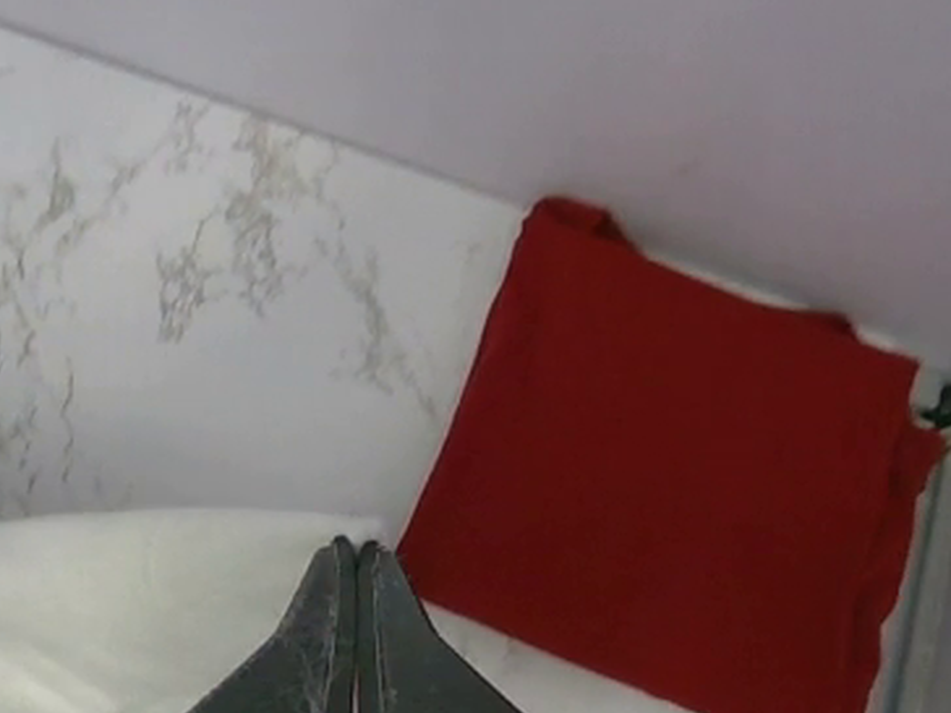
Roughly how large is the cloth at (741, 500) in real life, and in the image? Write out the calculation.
Actual size: about 22.3 cm
Endpoints: (467, 385), (903, 569)
Size in the image = sqrt((903 - 467)^2 + (569 - 385)^2) = 473 px
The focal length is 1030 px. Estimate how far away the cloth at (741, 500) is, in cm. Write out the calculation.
Depth = focal length * actual size / size in the image = 1030 * 22.3 / 473 = 48.6 cm
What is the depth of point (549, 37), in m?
0.425
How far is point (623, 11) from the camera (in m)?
0.399
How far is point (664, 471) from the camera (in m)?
0.492
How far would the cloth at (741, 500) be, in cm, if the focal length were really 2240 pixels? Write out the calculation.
Depth = focal length * actual size / size in the image = 2240 * 22.3 / 473 = 105.6 cm
